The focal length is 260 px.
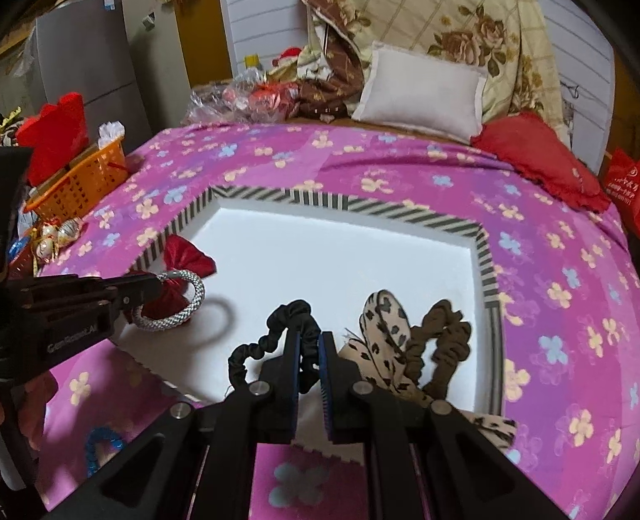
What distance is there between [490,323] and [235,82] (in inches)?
42.49

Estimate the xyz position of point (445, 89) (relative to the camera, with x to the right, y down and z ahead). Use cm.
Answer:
(40.0, -53.7, 59.4)

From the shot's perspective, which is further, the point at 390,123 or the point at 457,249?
the point at 390,123

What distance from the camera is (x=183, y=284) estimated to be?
0.225 metres

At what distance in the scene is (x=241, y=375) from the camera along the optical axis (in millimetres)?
133

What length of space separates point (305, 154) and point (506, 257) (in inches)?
14.35

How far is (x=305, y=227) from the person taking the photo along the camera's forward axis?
11.04 inches

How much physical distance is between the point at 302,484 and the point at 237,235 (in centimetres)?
25.4

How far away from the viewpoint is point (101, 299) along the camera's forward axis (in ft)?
0.318

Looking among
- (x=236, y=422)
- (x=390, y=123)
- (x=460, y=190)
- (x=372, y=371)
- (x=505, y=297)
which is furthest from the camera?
(x=390, y=123)

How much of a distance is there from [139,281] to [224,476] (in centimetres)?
15.7

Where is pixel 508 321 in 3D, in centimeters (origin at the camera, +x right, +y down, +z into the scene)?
(17.6, 5.4, 18.4)

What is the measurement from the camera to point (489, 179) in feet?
1.229

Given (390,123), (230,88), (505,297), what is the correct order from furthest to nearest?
(230,88)
(390,123)
(505,297)

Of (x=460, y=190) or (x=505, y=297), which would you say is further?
(x=460, y=190)

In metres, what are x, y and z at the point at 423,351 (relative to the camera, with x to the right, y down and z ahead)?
(0.073, 0.063, 0.160)

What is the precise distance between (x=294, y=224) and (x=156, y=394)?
0.223 meters

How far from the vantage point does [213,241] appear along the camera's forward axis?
0.277 meters

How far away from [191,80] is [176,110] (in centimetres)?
28.3

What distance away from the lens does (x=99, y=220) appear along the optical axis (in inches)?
13.88

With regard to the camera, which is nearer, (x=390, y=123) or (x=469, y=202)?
(x=469, y=202)

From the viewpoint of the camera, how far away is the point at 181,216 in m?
0.264

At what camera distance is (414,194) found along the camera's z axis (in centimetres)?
33.2
